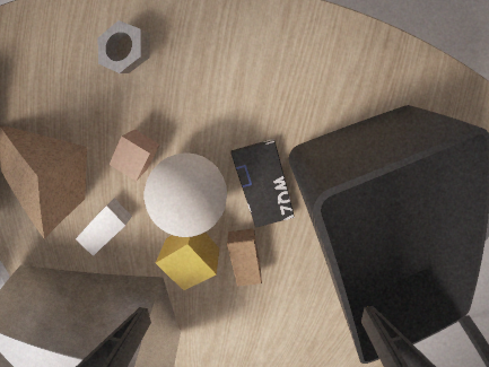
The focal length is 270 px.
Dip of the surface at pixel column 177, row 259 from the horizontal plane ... 1 degree
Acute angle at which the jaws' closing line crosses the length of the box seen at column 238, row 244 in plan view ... 84 degrees
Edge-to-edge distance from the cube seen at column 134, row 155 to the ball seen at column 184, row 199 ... 0.4 inches
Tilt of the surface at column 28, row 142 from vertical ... 0 degrees
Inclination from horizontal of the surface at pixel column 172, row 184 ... 38 degrees
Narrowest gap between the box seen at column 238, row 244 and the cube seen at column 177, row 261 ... 0.5 inches
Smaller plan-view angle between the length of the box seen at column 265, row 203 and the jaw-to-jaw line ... 75 degrees
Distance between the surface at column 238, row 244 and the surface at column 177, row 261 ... 2.3 inches
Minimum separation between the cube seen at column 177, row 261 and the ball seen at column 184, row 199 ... 0.4 inches
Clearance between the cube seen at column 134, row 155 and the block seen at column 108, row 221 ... 1.8 inches
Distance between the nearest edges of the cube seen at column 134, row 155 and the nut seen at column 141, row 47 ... 2.0 inches
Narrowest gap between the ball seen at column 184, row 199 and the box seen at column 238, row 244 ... 1.2 inches
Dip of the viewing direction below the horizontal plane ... 68 degrees
